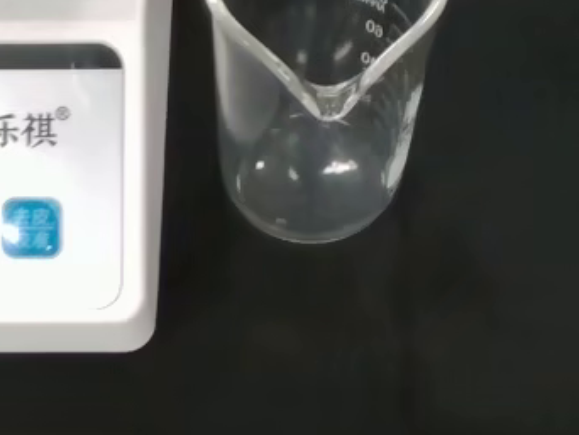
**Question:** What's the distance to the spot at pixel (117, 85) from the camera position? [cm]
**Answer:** 24.2

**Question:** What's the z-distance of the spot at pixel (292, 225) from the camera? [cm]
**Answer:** 27.0

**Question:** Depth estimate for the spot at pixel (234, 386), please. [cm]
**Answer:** 25.4

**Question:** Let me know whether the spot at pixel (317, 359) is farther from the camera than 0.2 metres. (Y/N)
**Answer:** Y.

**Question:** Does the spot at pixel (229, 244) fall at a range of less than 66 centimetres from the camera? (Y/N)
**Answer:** Y.

